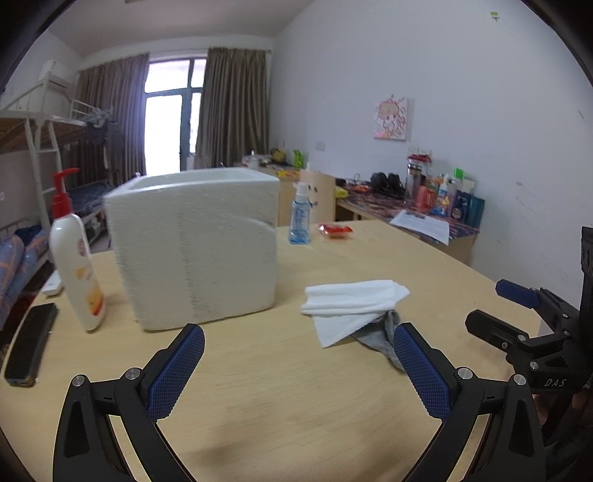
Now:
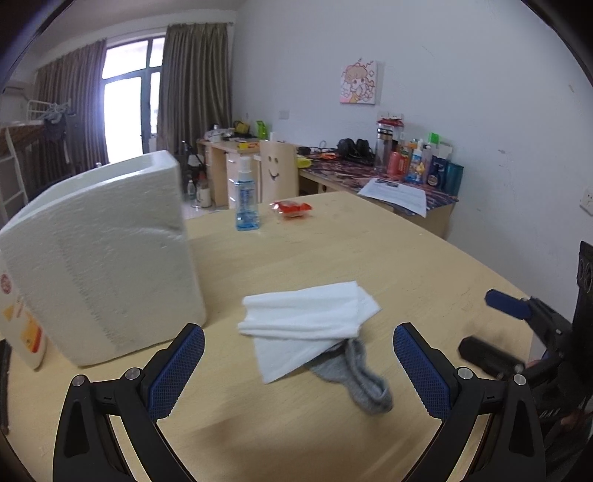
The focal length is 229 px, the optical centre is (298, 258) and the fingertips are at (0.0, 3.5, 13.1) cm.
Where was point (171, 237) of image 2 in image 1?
[268, 228]
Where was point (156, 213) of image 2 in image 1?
[262, 209]
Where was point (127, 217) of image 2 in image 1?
[241, 208]
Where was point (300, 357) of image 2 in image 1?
[351, 327]
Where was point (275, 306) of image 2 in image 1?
[331, 293]
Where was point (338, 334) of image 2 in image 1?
[381, 308]
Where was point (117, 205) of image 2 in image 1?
[236, 198]
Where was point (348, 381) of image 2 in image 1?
[386, 348]
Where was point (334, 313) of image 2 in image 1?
[377, 295]
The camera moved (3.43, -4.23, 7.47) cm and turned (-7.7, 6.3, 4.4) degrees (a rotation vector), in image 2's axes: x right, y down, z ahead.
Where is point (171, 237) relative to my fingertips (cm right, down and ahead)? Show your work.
Match in image 1: (268, 228)
Lens distortion: too large to triangulate
Depth by eye: about 15.1 cm
Right of the camera: about -9.5 cm
Down from the camera: about -1.6 cm
From the fingertips = (right, down, depth) - fingertips = (-9.5, -1.6, 15.1) - (0.0, 3.5, 13.1) = (-9.5, -5.1, 2.0) cm
Between the fingers? no
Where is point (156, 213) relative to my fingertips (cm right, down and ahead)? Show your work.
Match in image 1: (262, 209)
Lens distortion: too large to triangulate
Depth by eye: about 13.6 cm
Right of the camera: about -9.9 cm
Down from the camera: about -3.2 cm
From the fingertips = (right, down, depth) - fingertips = (-9.9, -3.2, 13.6) - (0.0, 3.5, 13.1) = (-9.9, -6.7, 0.5) cm
Between the fingers? no
